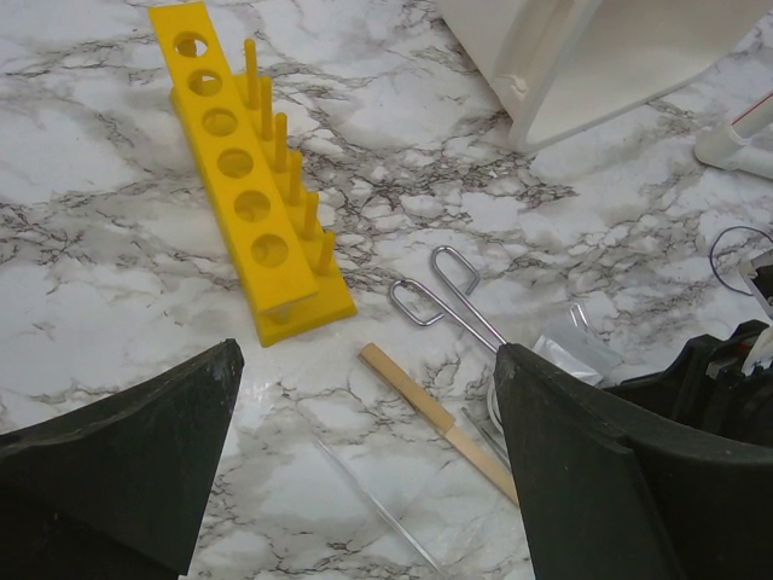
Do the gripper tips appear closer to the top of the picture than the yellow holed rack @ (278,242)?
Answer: no
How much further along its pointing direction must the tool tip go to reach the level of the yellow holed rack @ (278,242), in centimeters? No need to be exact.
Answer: 13
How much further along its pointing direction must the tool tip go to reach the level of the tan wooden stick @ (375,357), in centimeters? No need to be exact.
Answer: 12
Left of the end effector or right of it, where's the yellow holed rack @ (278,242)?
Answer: left
